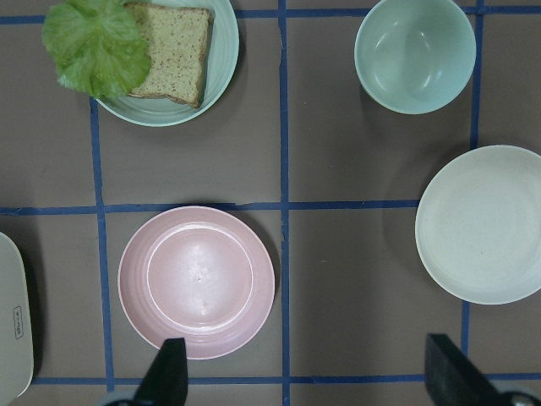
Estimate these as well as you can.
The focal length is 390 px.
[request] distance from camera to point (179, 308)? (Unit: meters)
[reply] 0.529 meters.
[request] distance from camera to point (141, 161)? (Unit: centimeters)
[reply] 50.9 centimeters.
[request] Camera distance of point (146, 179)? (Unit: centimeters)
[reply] 51.1 centimeters.
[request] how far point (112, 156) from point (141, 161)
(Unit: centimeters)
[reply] 3.8 centimeters.
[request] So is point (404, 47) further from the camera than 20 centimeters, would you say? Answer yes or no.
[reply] Yes.
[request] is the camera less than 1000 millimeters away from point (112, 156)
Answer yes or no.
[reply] Yes.
